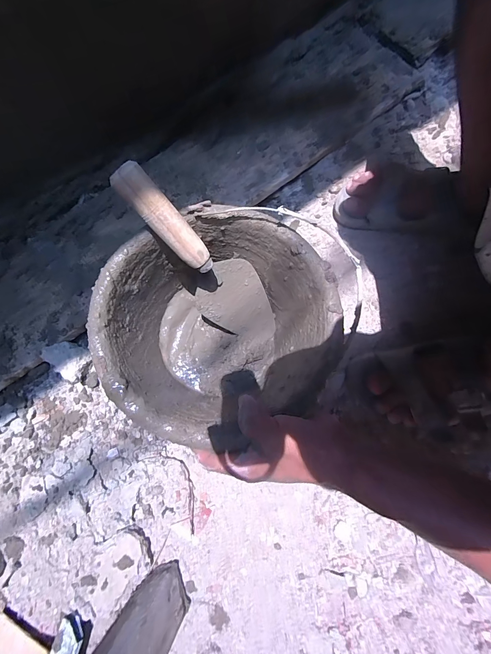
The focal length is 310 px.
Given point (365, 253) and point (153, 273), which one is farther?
point (365, 253)

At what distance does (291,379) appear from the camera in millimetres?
351

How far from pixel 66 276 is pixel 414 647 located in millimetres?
690

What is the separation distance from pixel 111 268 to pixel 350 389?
13.96 inches

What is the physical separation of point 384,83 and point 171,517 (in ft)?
2.517

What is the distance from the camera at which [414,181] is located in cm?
46.1

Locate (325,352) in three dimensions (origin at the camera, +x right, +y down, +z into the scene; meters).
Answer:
(0.080, 0.023, 0.325)

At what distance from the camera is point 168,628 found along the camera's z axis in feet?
1.228

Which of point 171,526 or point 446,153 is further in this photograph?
point 446,153

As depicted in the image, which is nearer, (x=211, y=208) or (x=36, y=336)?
(x=211, y=208)

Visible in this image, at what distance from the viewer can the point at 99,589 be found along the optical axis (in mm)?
394

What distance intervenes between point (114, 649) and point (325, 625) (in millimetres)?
272

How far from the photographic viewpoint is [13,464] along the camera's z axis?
441mm

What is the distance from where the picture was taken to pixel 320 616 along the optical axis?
442mm

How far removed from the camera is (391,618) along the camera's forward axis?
0.450 metres

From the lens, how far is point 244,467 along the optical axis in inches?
11.03

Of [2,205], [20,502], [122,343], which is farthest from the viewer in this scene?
[2,205]

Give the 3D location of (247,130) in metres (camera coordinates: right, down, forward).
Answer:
(0.003, -0.343, 0.506)

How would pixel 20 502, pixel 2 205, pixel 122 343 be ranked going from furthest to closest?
pixel 2 205
pixel 20 502
pixel 122 343

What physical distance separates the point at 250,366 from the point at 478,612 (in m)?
0.417

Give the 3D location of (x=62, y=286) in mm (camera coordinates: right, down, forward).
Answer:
(-285, -67, 461)

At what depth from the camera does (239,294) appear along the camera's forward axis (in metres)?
0.416

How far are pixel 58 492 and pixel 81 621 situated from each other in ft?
0.479
